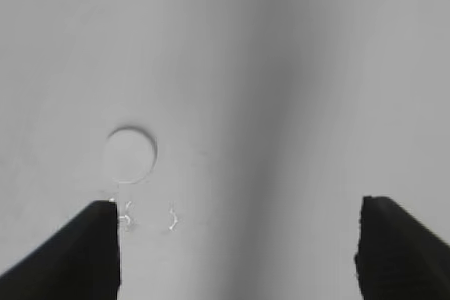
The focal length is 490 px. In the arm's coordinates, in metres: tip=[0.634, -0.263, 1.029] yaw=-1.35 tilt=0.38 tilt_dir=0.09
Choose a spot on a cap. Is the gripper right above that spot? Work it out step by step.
Cap: pixel (132, 155)
Spot straight below the gripper: (218, 153)
Error right in the image ≈ -0.062 m
Error up in the image ≈ -0.001 m
Image right, in the arm's axes = (cos(yaw), sin(yaw)) = (cos(-1.35), sin(-1.35)) = (0.219, -0.976)
Image up, in the arm's axes = (-sin(yaw), cos(yaw)) = (0.976, 0.219)
Move = error right * image right + error up * image up = -0.062 * (0.219, -0.976) + (-0.001) * (0.976, 0.219) = (-0.015, 0.060) m
Target = tip + move = (0.634, -0.263) + (-0.015, 0.060) = (0.619, -0.203) m
Distance to move = sqrt((-0.015)^2 + 0.060^2) = 0.062 m
Lined up (within 0.02 m)? 0.062 >= 0.02, so no
